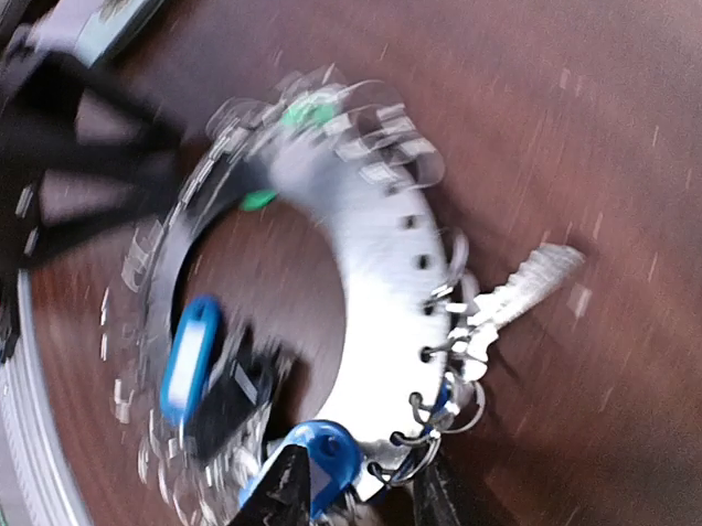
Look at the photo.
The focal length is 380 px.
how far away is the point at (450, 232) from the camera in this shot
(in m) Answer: 0.103 m.
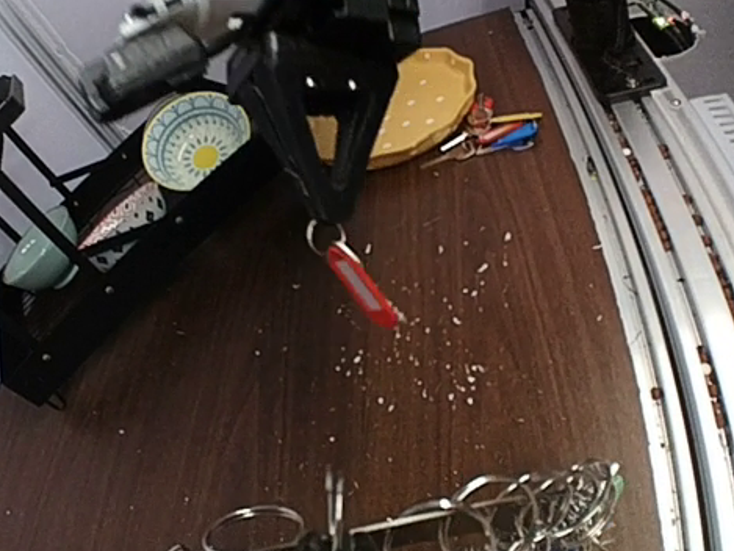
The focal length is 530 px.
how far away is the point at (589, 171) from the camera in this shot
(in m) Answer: 0.396 m.
